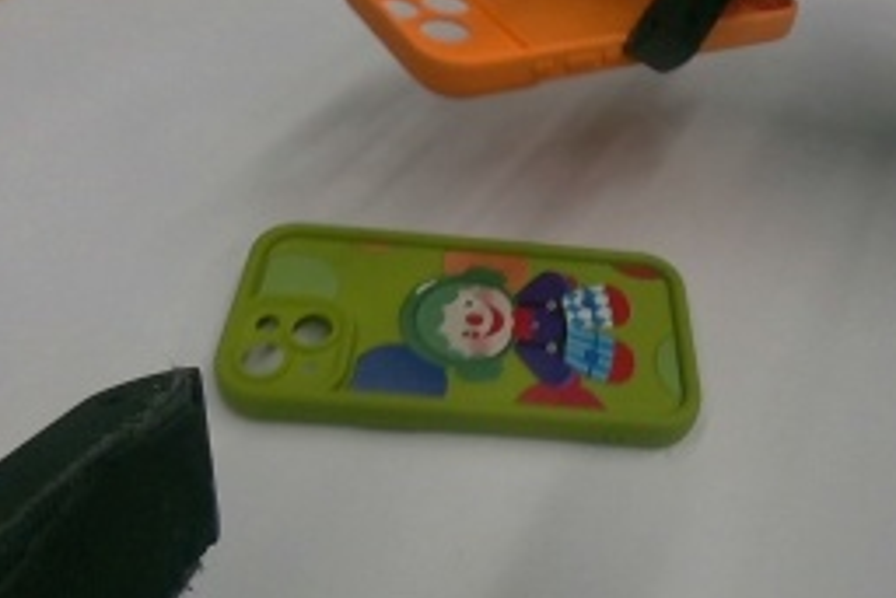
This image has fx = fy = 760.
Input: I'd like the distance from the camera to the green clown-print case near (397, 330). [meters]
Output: ~0.245 m
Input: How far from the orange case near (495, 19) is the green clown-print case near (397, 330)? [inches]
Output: ~4.3 in
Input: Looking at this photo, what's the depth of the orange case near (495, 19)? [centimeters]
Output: ~25.1 cm
